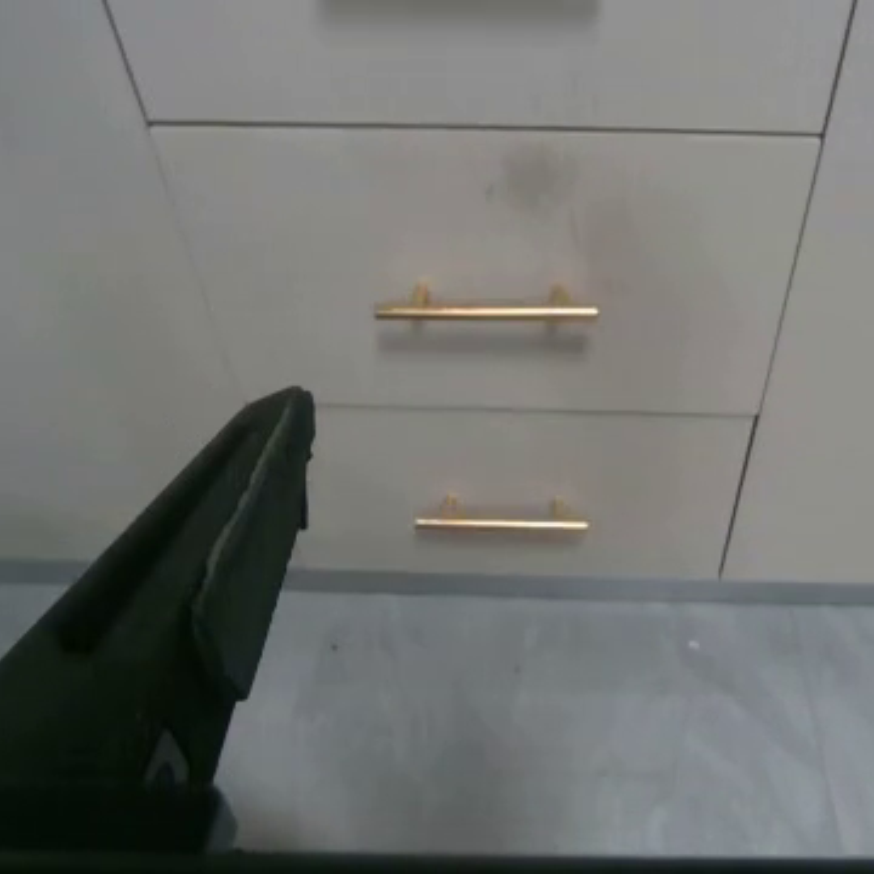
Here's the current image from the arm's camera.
What size is the drawer at x=647, y=219 along its longest edge?
Maybe 38.9 cm.

Need depth of the drawer at x=647, y=219 from the camera.
Roughly 48.9 cm from the viewpoint.

